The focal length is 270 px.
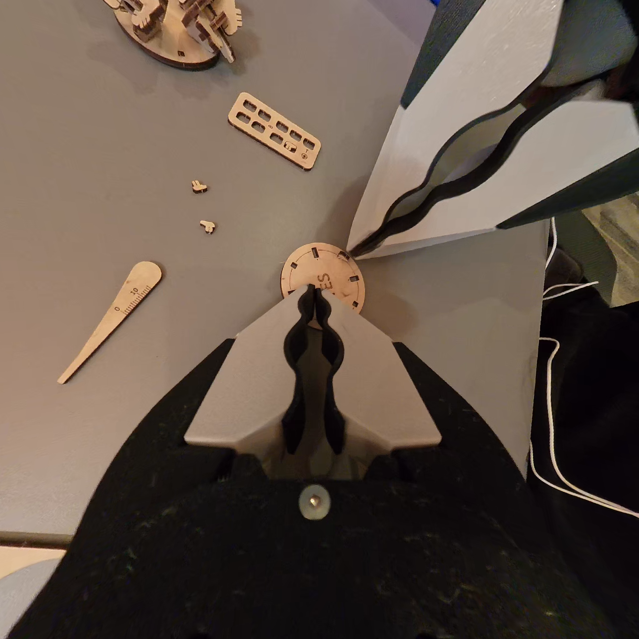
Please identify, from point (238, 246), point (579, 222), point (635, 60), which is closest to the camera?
point (635, 60)

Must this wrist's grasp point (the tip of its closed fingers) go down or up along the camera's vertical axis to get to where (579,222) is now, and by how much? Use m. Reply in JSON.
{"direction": "up", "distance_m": 0.126}

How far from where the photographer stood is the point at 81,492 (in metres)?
0.104

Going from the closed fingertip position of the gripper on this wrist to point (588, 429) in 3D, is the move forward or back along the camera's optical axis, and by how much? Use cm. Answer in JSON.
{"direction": "forward", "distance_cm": 3.8}

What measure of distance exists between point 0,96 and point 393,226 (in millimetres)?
181

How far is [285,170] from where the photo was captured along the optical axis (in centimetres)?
16.3

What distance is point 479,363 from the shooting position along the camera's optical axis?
7.73 inches

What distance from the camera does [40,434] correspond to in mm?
103

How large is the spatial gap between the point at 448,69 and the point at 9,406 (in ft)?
0.628

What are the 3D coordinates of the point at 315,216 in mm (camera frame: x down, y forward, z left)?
(-64, 166, 3)

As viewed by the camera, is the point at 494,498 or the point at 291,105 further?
the point at 291,105

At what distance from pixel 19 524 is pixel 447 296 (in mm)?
243

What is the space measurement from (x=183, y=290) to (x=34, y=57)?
0.125 m

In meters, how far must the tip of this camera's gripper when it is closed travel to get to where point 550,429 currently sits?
0.201

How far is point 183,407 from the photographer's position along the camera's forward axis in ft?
0.237

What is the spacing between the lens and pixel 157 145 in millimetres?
137

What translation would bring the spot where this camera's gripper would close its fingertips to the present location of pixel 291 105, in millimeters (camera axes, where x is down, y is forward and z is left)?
(-124, 20, 18)

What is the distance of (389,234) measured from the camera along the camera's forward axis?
121 millimetres

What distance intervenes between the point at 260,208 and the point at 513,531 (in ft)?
0.530

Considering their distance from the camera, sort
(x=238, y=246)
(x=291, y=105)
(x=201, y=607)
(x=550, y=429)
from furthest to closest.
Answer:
(x=550, y=429)
(x=291, y=105)
(x=238, y=246)
(x=201, y=607)

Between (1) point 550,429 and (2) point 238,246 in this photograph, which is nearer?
(2) point 238,246

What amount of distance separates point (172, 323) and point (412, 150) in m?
0.125

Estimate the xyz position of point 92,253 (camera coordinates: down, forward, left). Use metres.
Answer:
(-0.029, 0.119, 0.101)

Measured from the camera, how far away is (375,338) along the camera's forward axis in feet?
0.324

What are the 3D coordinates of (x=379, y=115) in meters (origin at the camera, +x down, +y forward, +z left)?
(-0.153, 0.201, -0.045)

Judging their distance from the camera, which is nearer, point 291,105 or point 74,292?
point 74,292

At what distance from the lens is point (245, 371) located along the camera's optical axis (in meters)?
0.084
